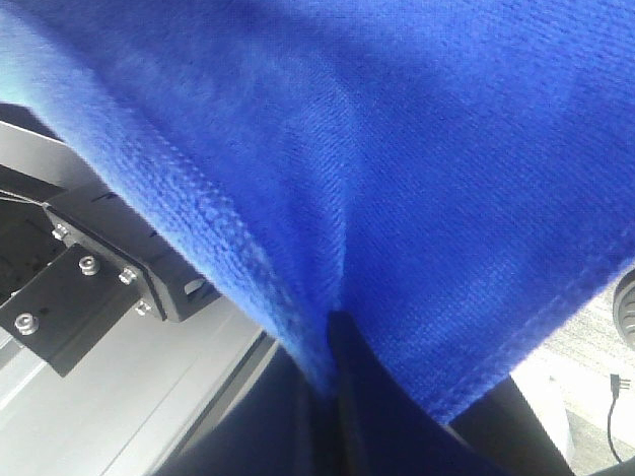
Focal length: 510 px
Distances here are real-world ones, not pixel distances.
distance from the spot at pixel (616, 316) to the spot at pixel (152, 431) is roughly 1.06 m
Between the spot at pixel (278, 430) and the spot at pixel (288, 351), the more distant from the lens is the spot at pixel (288, 351).
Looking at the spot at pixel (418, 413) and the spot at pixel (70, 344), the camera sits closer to the spot at pixel (418, 413).
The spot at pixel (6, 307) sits 0.26 m from the camera.
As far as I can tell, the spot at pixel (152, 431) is 0.33 m from the camera.
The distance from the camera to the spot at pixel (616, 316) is 1.09 m.
